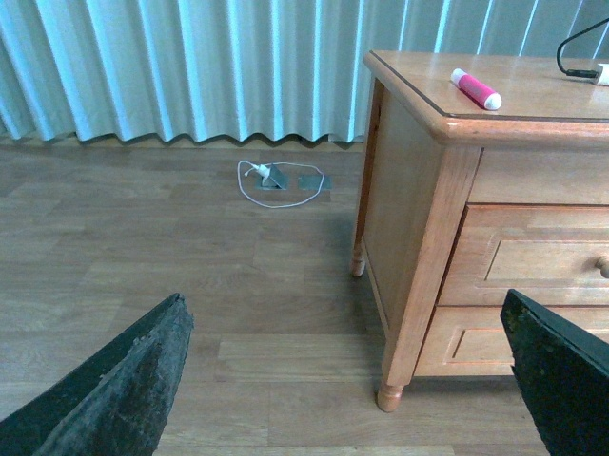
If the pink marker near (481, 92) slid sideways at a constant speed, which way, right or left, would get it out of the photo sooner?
Right
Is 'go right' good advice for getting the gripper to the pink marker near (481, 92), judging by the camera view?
Yes
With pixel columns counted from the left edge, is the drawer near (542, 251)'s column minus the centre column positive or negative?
Positive
